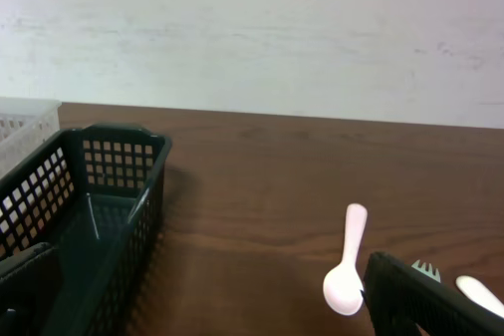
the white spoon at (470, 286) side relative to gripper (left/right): Right
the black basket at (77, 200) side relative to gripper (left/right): Left
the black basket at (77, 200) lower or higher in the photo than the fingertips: Higher
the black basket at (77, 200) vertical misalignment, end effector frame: Down: 13.1cm
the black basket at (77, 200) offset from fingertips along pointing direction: 24.4cm
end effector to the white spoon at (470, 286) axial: 13.9cm
